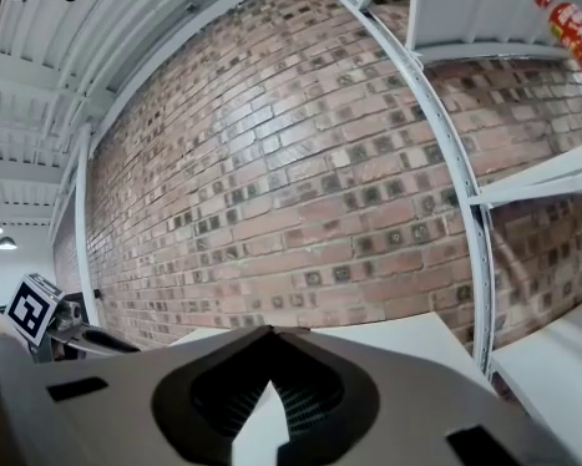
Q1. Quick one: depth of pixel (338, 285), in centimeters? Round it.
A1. 50 cm

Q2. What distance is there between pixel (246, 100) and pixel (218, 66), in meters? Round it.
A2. 0.31 m

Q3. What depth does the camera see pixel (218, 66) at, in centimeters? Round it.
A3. 65 cm

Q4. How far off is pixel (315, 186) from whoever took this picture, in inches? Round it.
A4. 20 in

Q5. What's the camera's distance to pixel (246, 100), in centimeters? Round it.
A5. 60 cm

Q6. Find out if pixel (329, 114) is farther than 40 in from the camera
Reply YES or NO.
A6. NO

